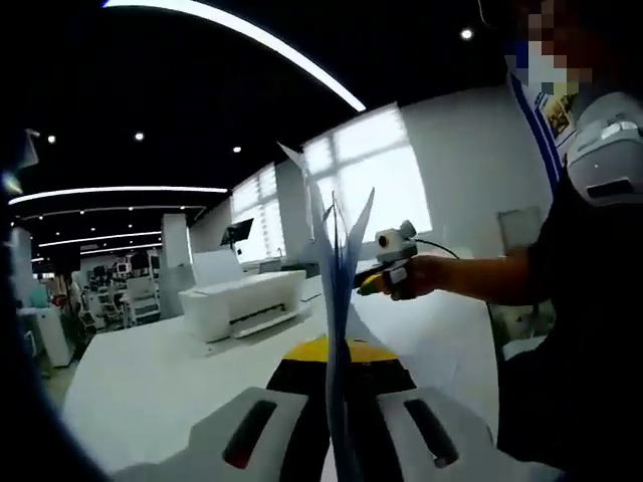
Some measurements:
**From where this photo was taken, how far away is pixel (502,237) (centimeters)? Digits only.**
127.7

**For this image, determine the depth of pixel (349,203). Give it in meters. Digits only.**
2.889

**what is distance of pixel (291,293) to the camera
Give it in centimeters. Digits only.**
73.1

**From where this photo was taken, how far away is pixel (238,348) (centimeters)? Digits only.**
44.4

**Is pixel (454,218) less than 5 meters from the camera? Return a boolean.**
True

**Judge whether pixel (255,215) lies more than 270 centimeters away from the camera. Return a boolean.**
True

